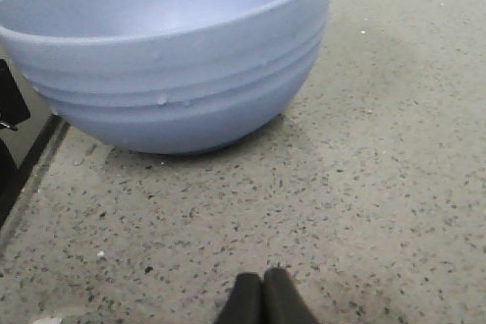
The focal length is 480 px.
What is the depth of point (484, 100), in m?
0.24
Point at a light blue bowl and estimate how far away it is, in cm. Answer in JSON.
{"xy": [167, 52], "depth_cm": 15.8}
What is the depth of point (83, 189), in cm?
21.6
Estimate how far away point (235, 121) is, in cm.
19.2
